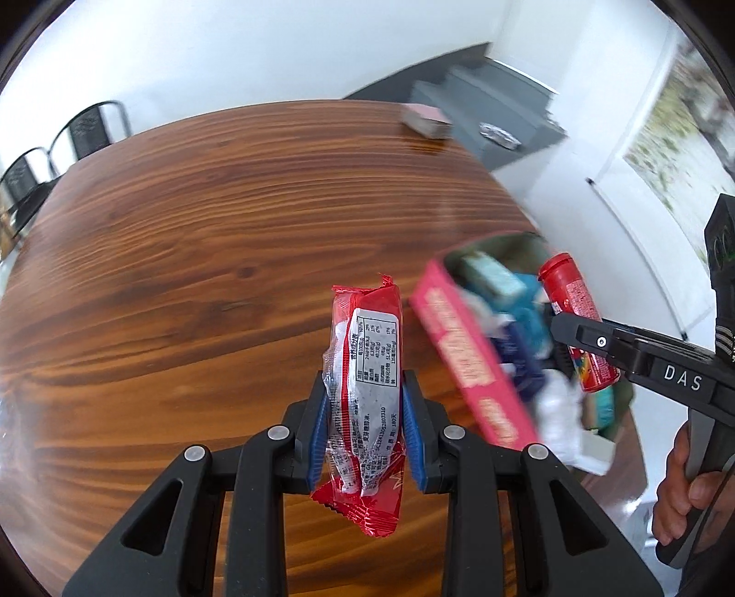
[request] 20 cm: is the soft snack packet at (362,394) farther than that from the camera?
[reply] no
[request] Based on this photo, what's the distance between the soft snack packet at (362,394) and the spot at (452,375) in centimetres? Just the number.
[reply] 15.8
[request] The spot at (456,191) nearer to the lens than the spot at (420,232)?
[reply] no
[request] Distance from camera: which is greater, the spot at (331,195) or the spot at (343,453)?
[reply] spot at (331,195)
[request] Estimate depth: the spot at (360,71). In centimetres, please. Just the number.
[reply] 126.8
